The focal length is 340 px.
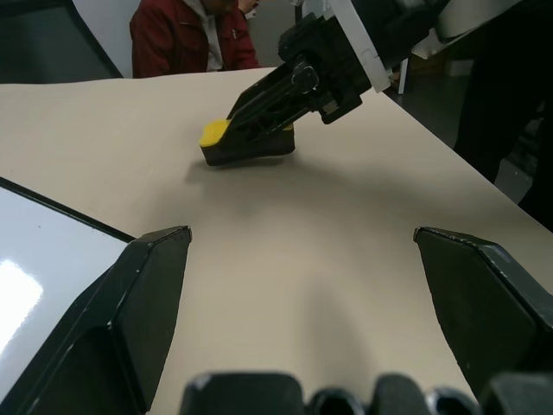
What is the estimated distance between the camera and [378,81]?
0.608 feet

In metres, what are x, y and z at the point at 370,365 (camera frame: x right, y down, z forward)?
(0.037, 0.061, 0.132)

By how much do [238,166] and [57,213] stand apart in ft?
0.46

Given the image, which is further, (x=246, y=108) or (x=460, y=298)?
(x=246, y=108)

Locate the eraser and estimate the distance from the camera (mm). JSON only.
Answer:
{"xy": [248, 143], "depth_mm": 233}

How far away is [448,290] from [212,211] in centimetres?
15.9

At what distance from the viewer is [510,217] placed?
21.0 centimetres

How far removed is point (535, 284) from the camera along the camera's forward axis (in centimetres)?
6.5

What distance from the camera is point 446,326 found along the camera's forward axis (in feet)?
0.28

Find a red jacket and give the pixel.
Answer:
(194,40)

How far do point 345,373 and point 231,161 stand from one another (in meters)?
0.17

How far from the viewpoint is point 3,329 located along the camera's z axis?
103mm

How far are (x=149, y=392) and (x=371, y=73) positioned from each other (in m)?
0.18

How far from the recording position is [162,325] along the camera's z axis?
3.01 inches

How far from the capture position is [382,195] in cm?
23.0

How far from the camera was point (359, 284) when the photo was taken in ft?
0.55

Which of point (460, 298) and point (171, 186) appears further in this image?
point (171, 186)

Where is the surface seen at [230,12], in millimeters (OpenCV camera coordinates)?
(-163, -692, 1187)

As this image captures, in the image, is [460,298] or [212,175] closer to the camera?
[460,298]
